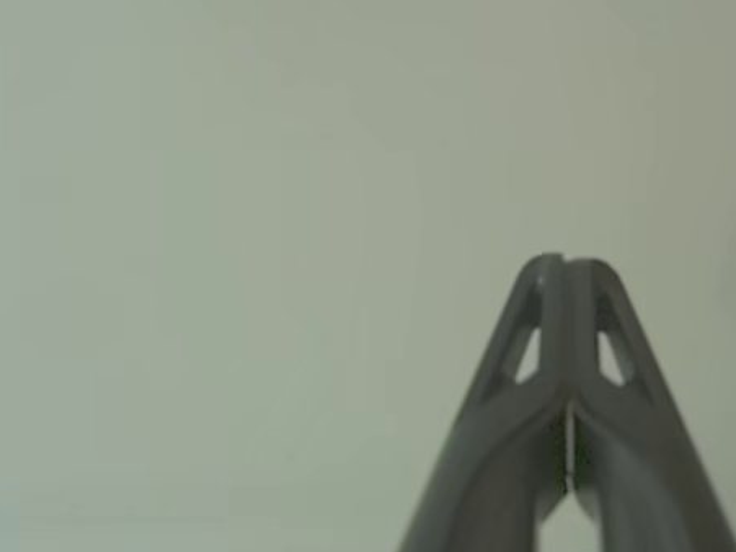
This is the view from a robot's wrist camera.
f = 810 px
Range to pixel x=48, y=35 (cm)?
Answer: Estimated at 63.8 centimeters.
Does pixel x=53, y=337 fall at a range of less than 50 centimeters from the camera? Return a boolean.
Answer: False
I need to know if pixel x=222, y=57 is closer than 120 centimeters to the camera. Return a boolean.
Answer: True
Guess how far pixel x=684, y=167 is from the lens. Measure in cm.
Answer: Roughly 64.1 centimeters from the viewpoint.
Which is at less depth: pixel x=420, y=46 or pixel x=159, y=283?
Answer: It's pixel x=420, y=46.
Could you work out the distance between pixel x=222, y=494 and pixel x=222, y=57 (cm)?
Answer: Roughly 45.7 centimeters.
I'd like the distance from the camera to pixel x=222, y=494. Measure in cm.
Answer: 87.6 centimeters from the camera.
